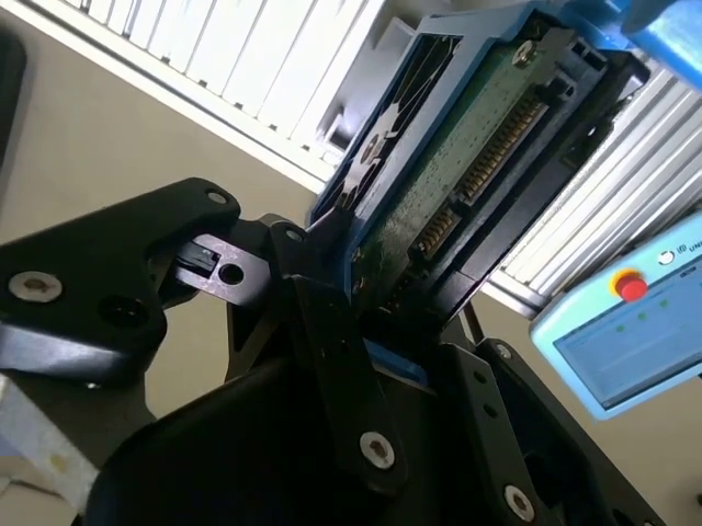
Judging by eye, the disk at (472, 141) is 10 cm from the camera.
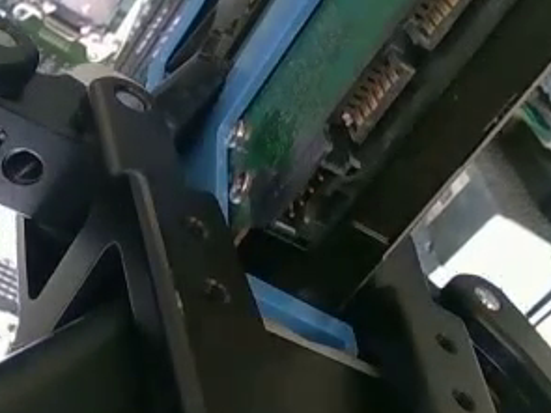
Judging by eye, the disk at (421, 10) is 10 cm from the camera.
